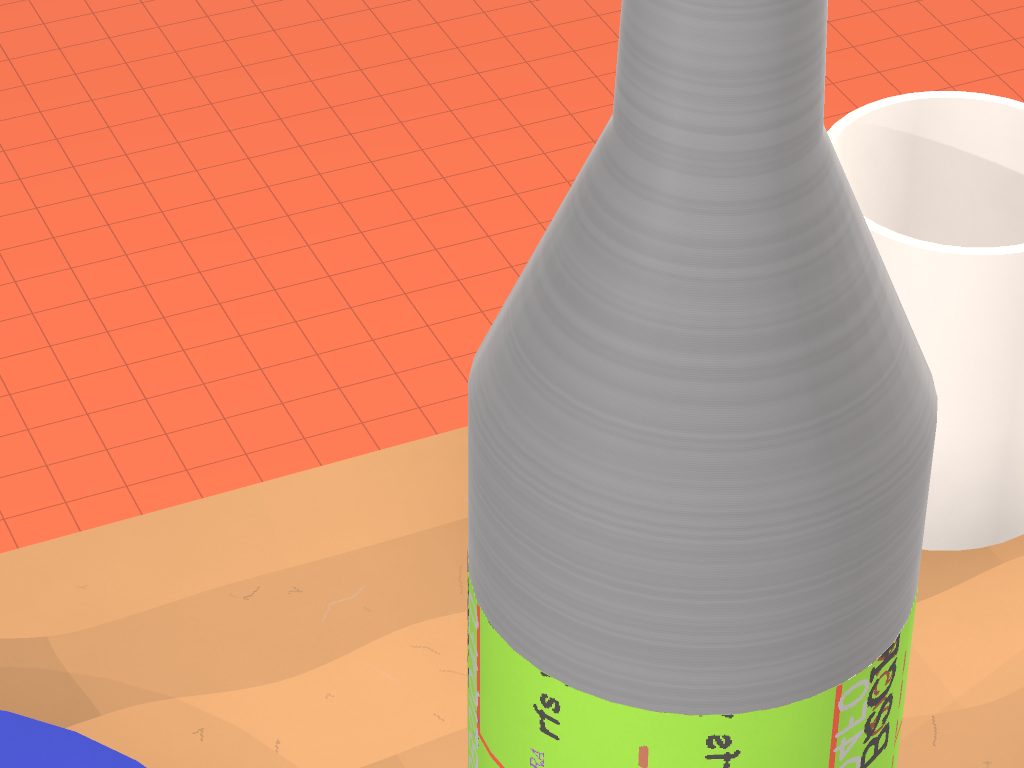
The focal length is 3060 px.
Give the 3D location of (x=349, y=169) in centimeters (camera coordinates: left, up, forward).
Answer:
(13.3, 17.6, 250.7)

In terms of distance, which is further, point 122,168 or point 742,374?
point 122,168

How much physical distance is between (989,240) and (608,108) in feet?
5.987

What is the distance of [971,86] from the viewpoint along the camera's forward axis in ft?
8.579

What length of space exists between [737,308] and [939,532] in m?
0.301

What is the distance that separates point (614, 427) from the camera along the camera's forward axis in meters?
0.464

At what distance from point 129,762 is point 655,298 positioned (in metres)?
0.255

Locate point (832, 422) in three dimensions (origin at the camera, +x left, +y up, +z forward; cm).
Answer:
(-4.9, -0.6, 46.6)

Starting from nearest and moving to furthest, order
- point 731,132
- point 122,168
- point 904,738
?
point 731,132
point 904,738
point 122,168

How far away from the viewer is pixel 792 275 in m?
0.458

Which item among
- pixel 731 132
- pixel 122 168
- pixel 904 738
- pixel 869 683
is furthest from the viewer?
pixel 122 168

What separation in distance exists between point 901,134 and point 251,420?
1523 millimetres

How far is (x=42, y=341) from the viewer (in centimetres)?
231.9

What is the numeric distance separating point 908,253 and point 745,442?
24.7 centimetres

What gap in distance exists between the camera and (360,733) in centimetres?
69.7

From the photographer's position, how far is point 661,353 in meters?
0.459

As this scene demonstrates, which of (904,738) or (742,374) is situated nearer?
(742,374)

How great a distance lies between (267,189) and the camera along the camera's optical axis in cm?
248.3

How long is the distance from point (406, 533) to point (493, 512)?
0.872 feet

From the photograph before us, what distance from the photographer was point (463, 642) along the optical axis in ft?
2.366

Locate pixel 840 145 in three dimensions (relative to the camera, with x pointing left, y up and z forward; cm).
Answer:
(-7.9, 5.7, 73.7)

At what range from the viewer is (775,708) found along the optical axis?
48.9 centimetres
